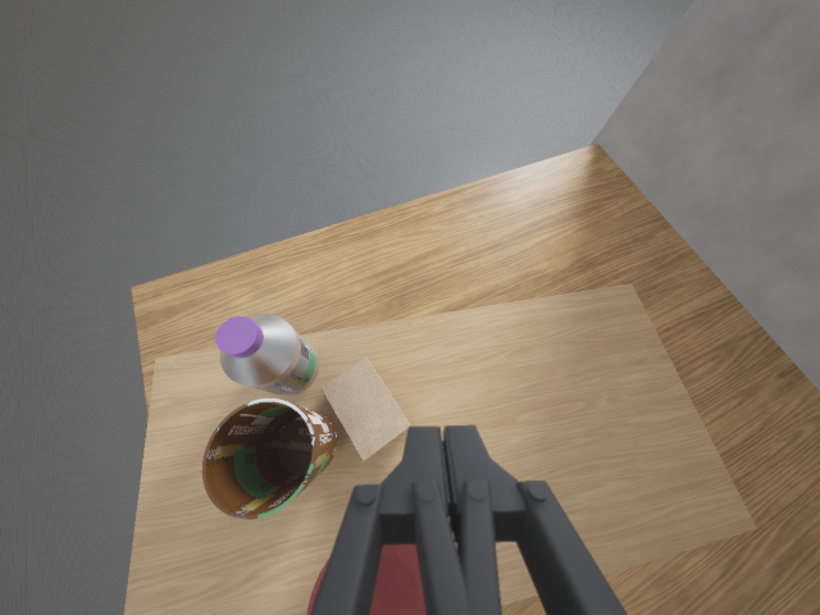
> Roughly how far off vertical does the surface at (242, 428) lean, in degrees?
2
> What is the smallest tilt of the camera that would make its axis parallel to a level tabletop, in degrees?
68
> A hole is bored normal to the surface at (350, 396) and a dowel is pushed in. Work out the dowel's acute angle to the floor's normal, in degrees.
0
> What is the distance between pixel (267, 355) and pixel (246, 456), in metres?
0.092
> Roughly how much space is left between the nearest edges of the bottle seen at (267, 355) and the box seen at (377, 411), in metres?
0.019
